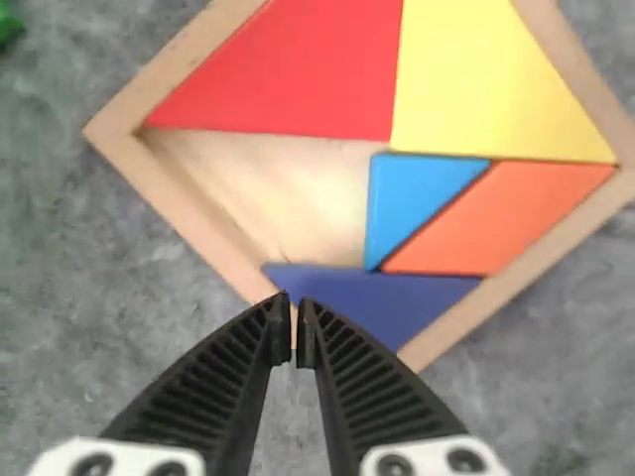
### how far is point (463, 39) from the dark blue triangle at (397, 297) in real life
approx 7.7 cm

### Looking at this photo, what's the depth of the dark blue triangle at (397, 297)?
I'd say 14.1 cm.

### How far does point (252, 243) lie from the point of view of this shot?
14.2 cm, roughly.

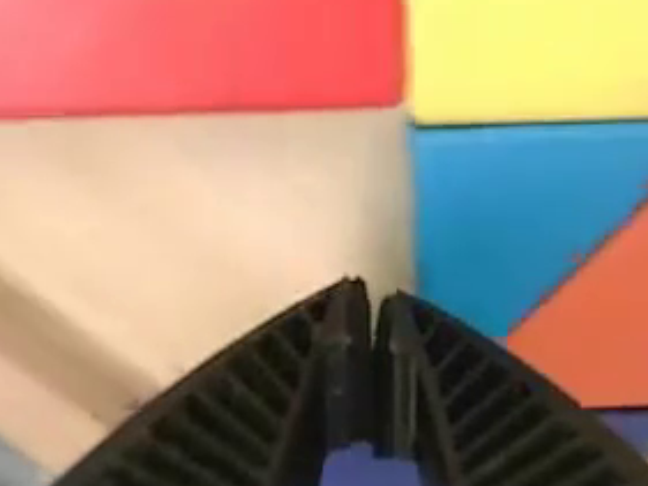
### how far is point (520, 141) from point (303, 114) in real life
approx 2.5 cm

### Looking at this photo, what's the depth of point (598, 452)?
I'd say 9.9 cm.

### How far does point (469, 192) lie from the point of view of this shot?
11.4 cm, roughly.

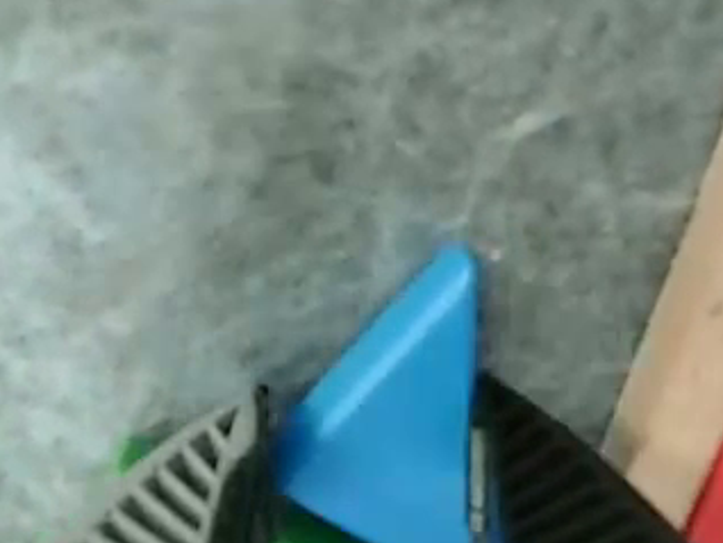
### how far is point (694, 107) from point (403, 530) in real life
approx 5.3 cm

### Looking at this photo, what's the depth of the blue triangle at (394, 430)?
I'd say 10.4 cm.

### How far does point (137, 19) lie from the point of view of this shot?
9.1 cm, roughly.

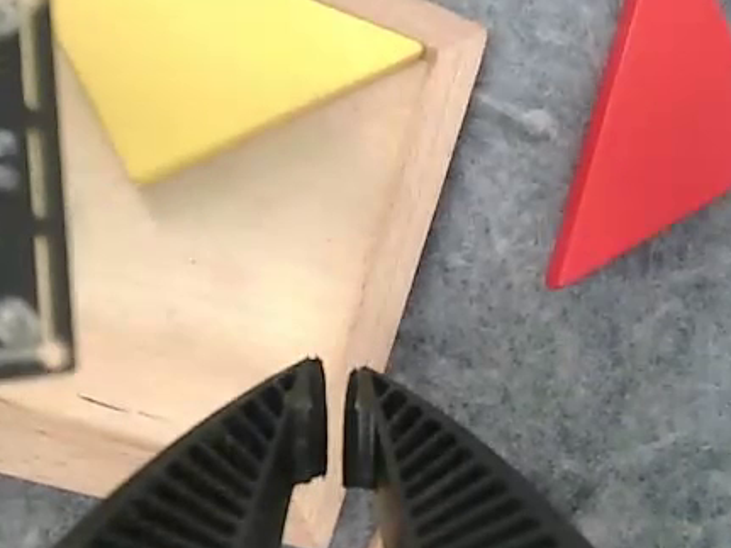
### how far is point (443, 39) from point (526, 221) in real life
approx 4.7 cm

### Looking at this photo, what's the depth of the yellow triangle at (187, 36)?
I'd say 16.3 cm.

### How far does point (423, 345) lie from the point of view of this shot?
17.9 cm, roughly.

